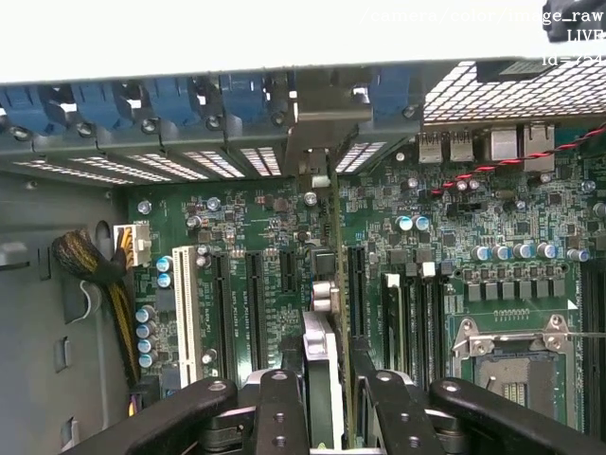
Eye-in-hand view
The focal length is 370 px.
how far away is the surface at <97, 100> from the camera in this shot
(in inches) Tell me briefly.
4.0 in from the camera.
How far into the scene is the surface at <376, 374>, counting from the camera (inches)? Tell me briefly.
4.5 in from the camera.
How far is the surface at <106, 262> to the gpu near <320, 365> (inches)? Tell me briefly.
It comes to 4.2 in.
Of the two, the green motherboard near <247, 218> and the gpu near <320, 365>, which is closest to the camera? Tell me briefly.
The gpu is closest.
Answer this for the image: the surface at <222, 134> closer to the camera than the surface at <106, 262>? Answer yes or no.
Yes.
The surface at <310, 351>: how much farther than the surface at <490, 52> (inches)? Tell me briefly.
The surface at <310, 351> sits 2.3 in further back.
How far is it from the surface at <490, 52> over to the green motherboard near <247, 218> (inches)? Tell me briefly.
They're about 6.6 in apart.
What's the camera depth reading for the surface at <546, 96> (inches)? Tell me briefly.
The camera is 6.0 in from the surface at <546, 96>.
